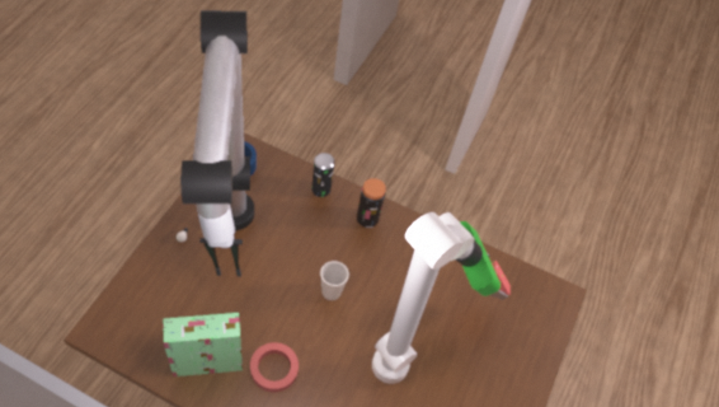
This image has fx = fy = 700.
The distance from the spot at (x=170, y=340) to the cup at (x=334, y=277) is 0.46 metres.
Between the can at (x=323, y=174) and the spot at (x=220, y=139), the object deeper in the scene is the can at (x=323, y=174).
The spot at (x=220, y=139) and the can at (x=323, y=174) sit about 0.55 metres from each other.
Judging by eye, the cup at (x=334, y=277) is 1.73 metres from the camera.
Judging by eye, the spot at (x=475, y=261) is 1.46 metres from the camera.
Seen from the camera, the spot at (x=118, y=335) lies at a depth of 1.62 metres.
The spot at (x=170, y=340) sits 1.42 metres from the camera.
The camera sees the spot at (x=229, y=382) at a depth of 1.59 metres.
